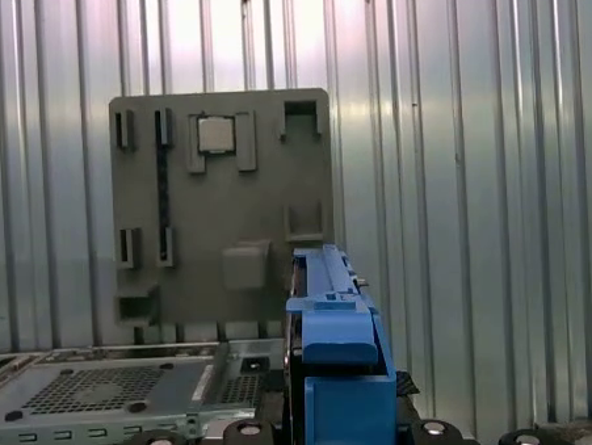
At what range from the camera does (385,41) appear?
1.626 ft

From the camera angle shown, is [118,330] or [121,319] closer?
[121,319]

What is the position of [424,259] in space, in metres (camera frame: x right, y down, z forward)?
(0.126, 0.036, 0.511)

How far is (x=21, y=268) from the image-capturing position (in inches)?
19.84

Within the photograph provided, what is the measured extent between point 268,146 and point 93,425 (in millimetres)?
274

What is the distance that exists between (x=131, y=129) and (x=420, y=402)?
1.252 feet

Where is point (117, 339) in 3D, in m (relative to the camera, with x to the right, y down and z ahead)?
(-0.172, 0.112, 0.508)

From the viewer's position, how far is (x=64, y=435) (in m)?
0.334

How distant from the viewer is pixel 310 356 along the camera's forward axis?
125 mm

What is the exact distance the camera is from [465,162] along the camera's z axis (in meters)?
0.503

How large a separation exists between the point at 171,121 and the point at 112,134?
0.055m

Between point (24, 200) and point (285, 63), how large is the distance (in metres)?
0.284

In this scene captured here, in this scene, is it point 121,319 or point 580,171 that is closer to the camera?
point 121,319

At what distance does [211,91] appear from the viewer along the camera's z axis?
1.627 feet

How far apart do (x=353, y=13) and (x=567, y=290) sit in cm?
34.3

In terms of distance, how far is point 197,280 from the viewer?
499mm

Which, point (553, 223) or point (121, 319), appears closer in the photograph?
point (121, 319)

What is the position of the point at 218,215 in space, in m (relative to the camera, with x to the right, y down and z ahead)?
(-0.073, -0.007, 0.495)

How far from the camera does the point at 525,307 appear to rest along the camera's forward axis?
0.513m

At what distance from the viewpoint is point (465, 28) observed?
496 mm

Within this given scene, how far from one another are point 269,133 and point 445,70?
0.182m
